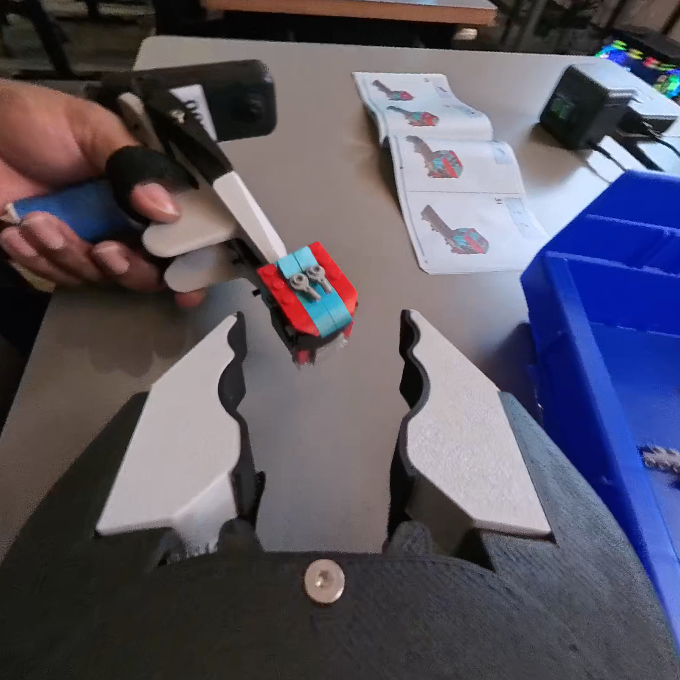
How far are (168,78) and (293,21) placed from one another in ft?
3.087

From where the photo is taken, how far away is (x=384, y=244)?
0.952ft

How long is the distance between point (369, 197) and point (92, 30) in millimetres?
3619

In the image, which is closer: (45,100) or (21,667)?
(21,667)

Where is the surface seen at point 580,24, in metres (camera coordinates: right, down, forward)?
(1.467, -1.940, 2.217)

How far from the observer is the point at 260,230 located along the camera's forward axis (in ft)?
0.571

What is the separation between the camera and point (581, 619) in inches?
2.04

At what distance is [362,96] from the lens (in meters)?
0.439

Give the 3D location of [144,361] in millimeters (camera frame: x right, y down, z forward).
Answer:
(-122, 13, 205)

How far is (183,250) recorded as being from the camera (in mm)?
173

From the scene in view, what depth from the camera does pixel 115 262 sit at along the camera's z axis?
181 millimetres

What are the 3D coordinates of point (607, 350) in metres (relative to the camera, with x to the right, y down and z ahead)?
(0.186, 0.008, 0.248)

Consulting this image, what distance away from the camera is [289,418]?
196mm

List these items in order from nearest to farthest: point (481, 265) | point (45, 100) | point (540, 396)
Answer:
point (45, 100) → point (540, 396) → point (481, 265)

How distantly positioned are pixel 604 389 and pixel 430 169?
0.843ft

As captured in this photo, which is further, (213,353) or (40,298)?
(40,298)

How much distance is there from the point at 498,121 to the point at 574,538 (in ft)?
1.683

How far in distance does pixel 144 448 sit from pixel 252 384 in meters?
0.133

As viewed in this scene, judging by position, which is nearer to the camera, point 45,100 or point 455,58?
point 45,100

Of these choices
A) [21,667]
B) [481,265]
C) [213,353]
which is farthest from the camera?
[481,265]

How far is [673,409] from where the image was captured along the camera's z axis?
227 mm

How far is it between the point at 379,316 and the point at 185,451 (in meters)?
0.189

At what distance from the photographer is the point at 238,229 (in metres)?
0.177
